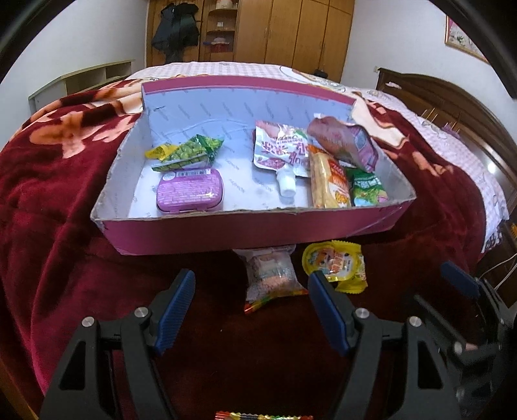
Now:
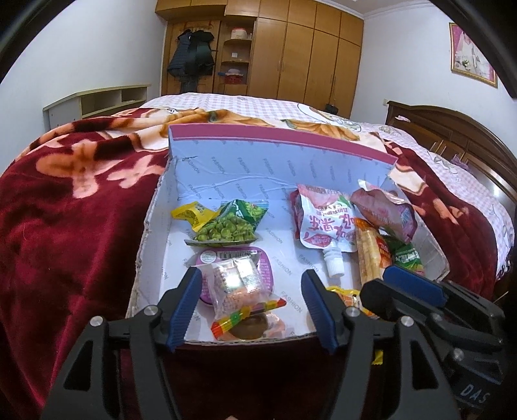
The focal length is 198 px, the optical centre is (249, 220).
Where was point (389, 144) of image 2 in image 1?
[373, 104]
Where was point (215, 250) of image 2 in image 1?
[175, 171]
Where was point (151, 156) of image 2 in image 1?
[131, 116]
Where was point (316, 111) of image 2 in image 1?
[299, 73]
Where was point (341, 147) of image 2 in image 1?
[293, 88]
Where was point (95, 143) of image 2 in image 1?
[81, 112]
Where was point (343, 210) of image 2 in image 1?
[298, 140]
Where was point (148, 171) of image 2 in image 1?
[127, 128]
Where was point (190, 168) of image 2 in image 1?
[160, 117]
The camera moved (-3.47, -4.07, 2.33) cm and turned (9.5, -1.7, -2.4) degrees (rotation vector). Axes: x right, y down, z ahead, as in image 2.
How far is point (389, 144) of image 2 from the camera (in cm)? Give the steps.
Same point in image 1: (373, 104)
Lens distortion: too large to triangulate
Estimated depth: about 65.0 cm
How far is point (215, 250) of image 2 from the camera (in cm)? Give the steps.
Same point in image 1: (175, 171)
Lens distortion: too large to triangulate
Estimated depth: about 15.0 cm
